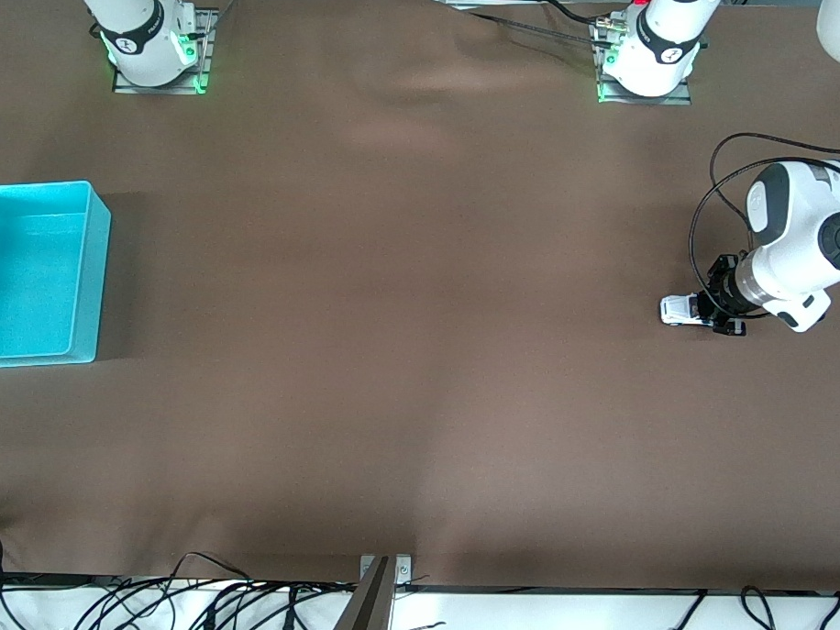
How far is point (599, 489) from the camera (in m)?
0.998
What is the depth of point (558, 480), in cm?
100.5
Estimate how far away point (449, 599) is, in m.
0.947
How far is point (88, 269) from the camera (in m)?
1.061
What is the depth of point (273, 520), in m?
0.981
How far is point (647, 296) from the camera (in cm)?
110.5
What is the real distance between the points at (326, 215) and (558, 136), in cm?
50.1
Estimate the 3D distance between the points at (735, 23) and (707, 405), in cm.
84.8
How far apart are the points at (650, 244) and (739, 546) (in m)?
0.538
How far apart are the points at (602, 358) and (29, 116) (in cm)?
123.2
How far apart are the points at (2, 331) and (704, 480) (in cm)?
125.5
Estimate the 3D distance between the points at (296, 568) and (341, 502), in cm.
12.2
